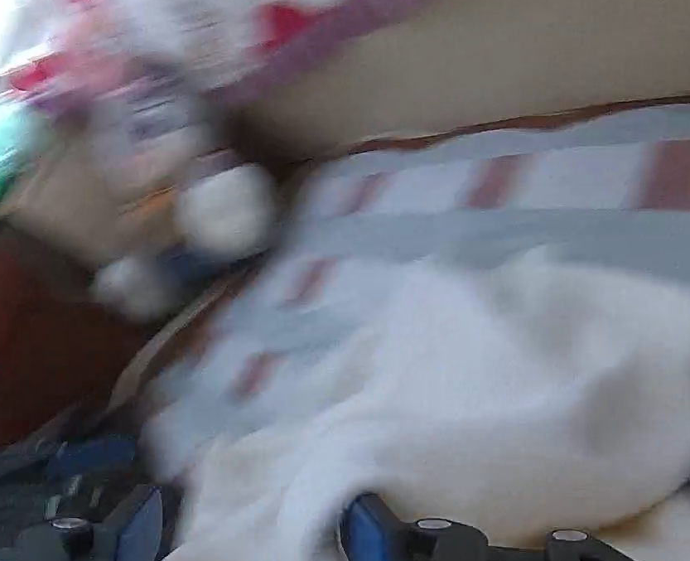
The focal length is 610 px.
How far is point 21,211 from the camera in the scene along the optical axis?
940 mm

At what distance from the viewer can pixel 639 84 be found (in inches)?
16.02

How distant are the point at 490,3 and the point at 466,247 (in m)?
0.199

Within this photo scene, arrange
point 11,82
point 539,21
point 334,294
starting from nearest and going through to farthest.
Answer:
1. point 539,21
2. point 334,294
3. point 11,82

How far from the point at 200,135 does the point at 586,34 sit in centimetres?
61.2

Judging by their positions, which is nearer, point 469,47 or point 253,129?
point 469,47

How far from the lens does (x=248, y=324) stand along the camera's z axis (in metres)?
0.780

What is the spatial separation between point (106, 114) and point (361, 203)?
18.66 inches

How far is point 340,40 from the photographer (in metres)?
0.594

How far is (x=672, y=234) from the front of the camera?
1.121 ft

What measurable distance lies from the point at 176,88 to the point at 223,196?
0.697 feet

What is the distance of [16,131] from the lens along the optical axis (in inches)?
36.19

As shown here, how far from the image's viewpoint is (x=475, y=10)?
455mm

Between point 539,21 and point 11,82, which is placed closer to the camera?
point 539,21

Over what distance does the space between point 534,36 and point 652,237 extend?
0.606ft

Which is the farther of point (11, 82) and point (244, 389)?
point (11, 82)

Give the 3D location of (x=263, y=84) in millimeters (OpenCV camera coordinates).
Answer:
(-99, -259, 787)

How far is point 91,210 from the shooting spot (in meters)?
0.989

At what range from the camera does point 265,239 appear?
827 millimetres

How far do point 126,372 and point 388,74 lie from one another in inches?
21.55

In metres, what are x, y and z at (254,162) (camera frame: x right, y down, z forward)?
(-0.141, -0.190, 0.983)

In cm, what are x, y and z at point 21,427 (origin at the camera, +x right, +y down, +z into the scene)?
(-44.9, 20.1, 77.2)

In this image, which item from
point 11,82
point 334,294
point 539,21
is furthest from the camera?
point 11,82
